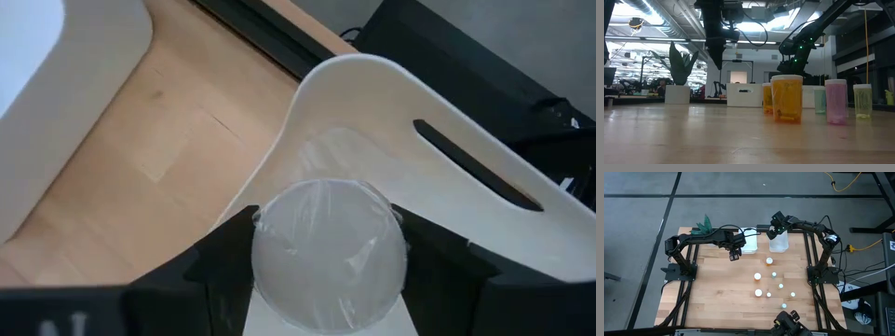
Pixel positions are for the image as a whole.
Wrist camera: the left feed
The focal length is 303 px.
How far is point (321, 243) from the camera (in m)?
0.080
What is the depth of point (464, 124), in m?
0.093
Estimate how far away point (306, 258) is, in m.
0.080
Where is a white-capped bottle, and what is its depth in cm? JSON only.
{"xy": [330, 252], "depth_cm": 7.9}
